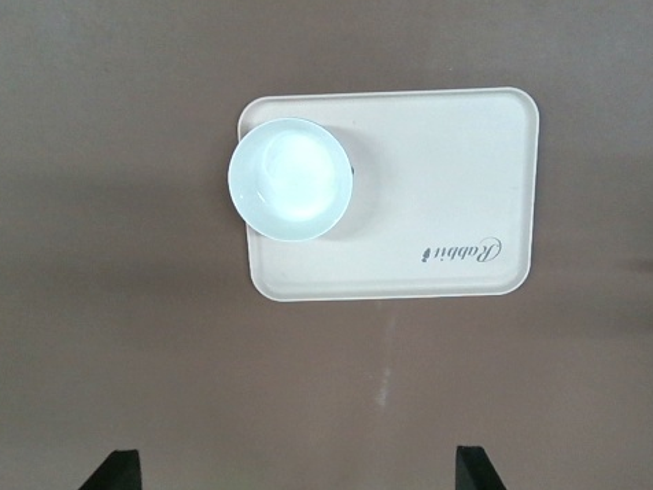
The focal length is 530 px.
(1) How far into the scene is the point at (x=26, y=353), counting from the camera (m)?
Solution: 0.634
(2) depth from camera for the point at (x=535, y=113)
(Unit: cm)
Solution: 53.9
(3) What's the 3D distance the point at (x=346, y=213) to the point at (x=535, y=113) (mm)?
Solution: 219
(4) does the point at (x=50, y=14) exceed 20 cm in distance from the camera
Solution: yes
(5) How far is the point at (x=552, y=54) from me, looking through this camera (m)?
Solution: 0.527
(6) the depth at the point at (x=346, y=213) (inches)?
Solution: 22.7
